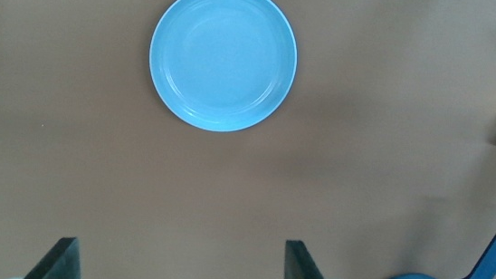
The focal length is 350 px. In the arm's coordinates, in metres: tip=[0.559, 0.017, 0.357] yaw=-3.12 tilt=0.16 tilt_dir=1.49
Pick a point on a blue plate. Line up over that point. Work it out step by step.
Blue plate: at (223, 47)
Where the gripper would land: (202, 95)
Error right in the picture ≈ 0.030 m
Error up in the picture ≈ 0.066 m
Picture right, in the arm's axes = (cos(yaw), sin(yaw)) = (cos(-3.12), sin(-3.12)) = (-1.000, -0.022)
Picture up, in the arm's axes = (-sin(yaw), cos(yaw)) = (0.022, -1.000)
Move = error right × picture right + error up × picture up = 0.030 × (-1.000, -0.022) + 0.066 × (0.022, -1.000) = (-0.029, -0.067) m
New position = tip + move = (0.559, 0.017) + (-0.029, -0.067) = (0.530, -0.050) m
Distance to move = √((-0.029)² + (-0.067)²) = 0.073 m
Lined up already (within 0.02 m)? 0.073 ≥ 0.02, so no
